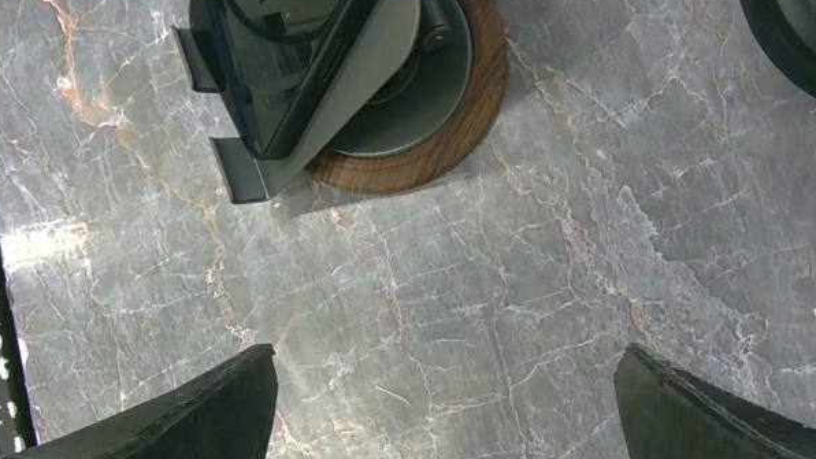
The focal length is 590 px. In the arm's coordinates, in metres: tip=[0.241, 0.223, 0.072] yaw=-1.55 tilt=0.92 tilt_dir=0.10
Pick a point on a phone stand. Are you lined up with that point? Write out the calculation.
Phone stand: pixel (412, 81)
Spot straight below the gripper: (466, 339)
Gap right in the picture ~ -0.017 m
Gap up in the picture ~ 0.089 m
Picture right, in the arm's axes = (cos(yaw), sin(yaw)) = (cos(-1.55), sin(-1.55)) = (0.021, -1.000)
Picture up, in the arm's axes = (-sin(yaw), cos(yaw)) = (1.000, 0.021)
Move = gap right * picture right + gap up * picture up = -0.017 * (0.021, -1.000) + 0.089 * (1.000, 0.021) = (0.089, 0.019) m
Target = tip + move = (0.241, 0.223) + (0.089, 0.019) = (0.330, 0.242) m
Distance to move = sqrt(0.089**2 + 0.019**2) = 0.091 m
Lined up (within 0.02 m)? 0.091 >= 0.02, so no
